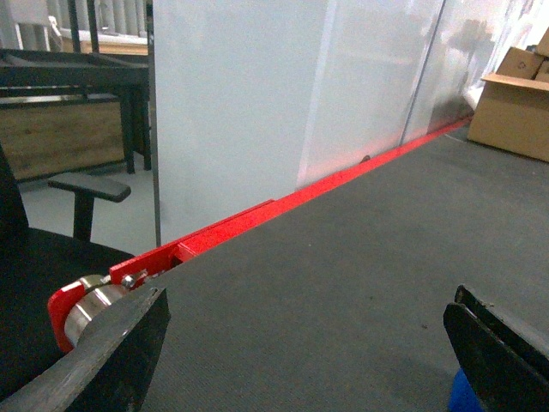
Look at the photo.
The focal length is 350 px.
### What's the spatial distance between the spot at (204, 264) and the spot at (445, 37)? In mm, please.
1120 millimeters.

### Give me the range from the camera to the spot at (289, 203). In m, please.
0.654 meters.

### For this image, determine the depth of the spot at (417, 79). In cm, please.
105.4 centimeters.

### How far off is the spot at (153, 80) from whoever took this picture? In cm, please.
103.0 centimeters.

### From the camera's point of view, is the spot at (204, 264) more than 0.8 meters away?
Nope.

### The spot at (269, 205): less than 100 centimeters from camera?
Yep.

